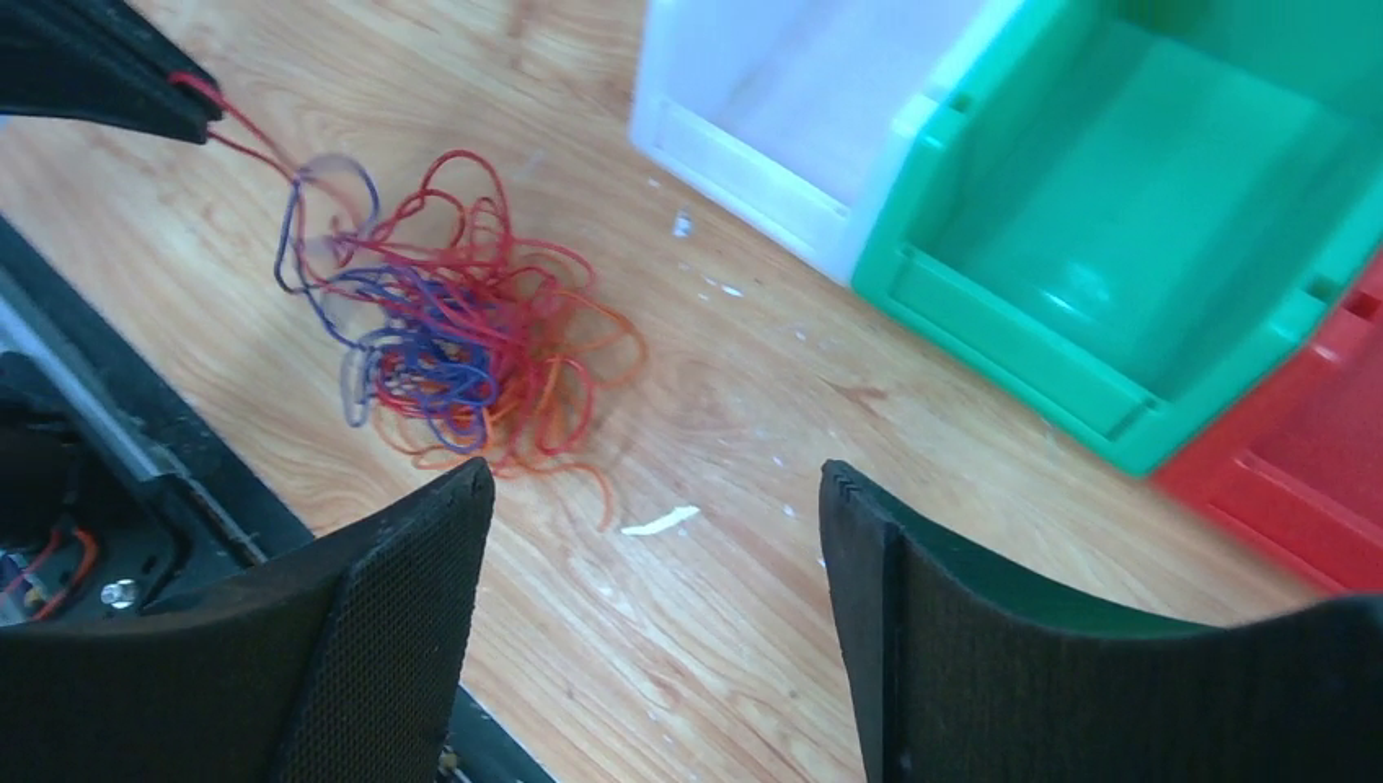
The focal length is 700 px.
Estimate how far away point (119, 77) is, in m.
0.171
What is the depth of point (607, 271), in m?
0.336
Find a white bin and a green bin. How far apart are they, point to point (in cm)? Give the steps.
White bin: at (790, 88), depth ≈ 33.1 cm
Green bin: at (1126, 235), depth ≈ 27.7 cm
Difference across the image ≈ 15.0 cm
Depth difference = 33.1 − 27.7 = 5.4 cm
Total distance = √(difference across the image² + depth difference²) = √(15.0² + 5.4²) = 15.9 cm
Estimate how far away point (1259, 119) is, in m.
0.274
